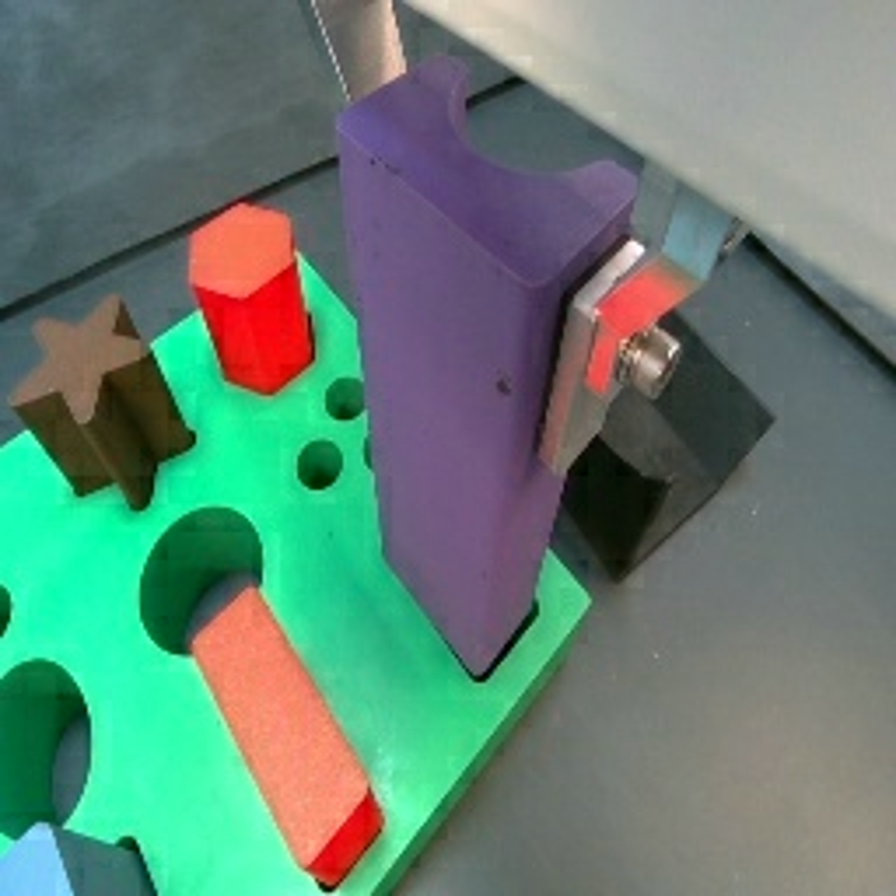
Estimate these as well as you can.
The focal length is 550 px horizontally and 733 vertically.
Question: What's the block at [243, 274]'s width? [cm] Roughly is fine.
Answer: about 4cm

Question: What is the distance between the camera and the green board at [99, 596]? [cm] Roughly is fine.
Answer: about 23cm

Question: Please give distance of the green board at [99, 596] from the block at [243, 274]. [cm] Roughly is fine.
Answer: about 12cm

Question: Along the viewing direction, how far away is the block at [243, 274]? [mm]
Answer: about 241mm

